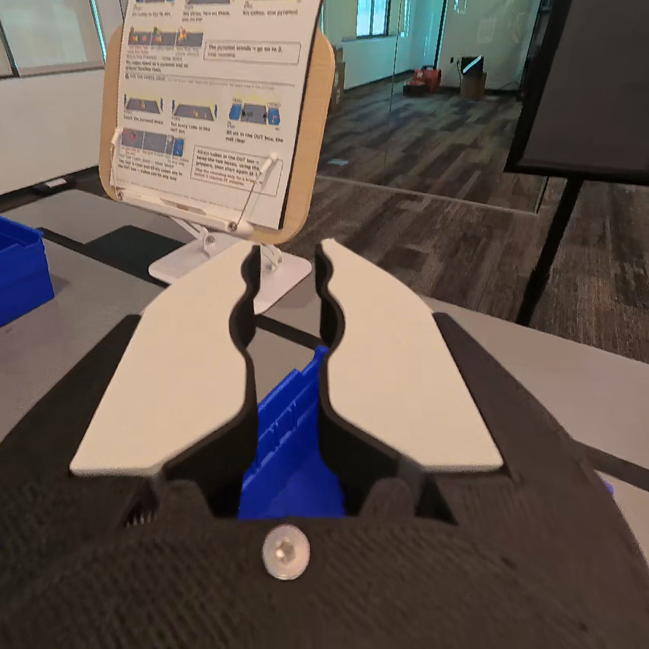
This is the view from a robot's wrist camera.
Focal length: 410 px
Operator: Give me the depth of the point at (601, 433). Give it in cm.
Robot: Depth: 43.4 centimeters.
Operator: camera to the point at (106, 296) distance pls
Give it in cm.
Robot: Roughly 56.8 centimeters.
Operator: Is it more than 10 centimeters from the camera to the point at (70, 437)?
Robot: No.
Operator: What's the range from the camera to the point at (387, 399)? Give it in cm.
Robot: The depth is 7.8 centimeters.
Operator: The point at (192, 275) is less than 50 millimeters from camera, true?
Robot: No.
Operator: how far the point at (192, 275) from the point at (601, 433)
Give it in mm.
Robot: About 456 millimeters apart.
